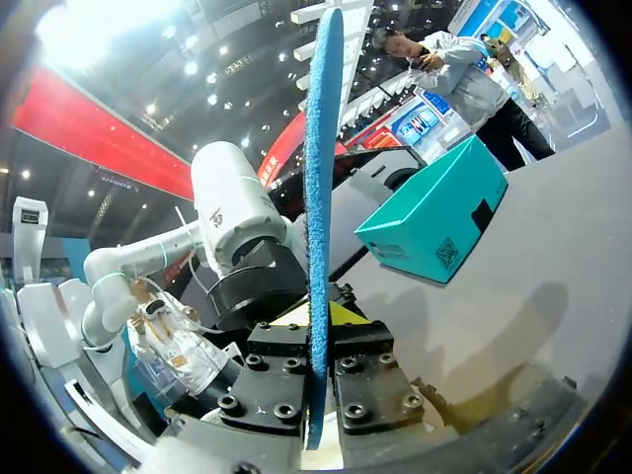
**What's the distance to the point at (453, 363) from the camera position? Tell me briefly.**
Looks like 0.164 m.

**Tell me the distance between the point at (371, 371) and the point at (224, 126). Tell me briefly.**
Approximately 6.338 m.

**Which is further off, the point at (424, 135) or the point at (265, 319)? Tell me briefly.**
the point at (424, 135)

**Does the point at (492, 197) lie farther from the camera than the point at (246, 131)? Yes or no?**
No.

